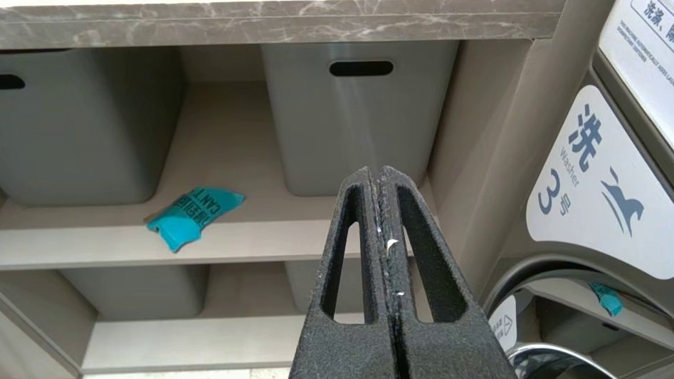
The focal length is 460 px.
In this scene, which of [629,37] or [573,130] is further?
[573,130]

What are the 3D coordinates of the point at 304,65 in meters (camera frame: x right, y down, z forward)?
(-0.039, -0.152, 0.570)

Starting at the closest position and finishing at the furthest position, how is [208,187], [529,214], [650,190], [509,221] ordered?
[650,190], [529,214], [509,221], [208,187]

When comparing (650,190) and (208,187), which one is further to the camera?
(208,187)

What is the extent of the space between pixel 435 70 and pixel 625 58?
31.5 cm

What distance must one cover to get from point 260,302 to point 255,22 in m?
0.824

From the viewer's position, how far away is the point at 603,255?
323mm

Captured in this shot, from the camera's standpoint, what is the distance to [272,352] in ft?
3.305

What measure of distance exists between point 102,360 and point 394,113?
825 millimetres

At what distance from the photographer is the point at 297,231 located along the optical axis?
731 millimetres

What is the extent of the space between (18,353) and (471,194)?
87.5 centimetres

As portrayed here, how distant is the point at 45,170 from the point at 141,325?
1.608ft

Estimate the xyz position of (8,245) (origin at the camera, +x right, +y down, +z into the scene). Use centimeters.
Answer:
(-50.3, 8.6, 70.4)

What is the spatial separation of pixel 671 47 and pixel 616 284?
0.163 metres

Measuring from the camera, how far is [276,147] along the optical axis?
851 mm

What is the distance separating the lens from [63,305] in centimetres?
91.4

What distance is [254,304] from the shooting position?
42.38 inches

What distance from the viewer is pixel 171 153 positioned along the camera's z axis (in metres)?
0.839

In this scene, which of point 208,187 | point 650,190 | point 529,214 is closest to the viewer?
point 650,190

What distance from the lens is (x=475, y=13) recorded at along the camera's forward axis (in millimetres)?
374

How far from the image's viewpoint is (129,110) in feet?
2.154

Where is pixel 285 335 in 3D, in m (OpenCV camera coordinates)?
(-0.116, 0.325, 1.033)

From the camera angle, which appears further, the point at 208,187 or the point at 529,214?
the point at 208,187
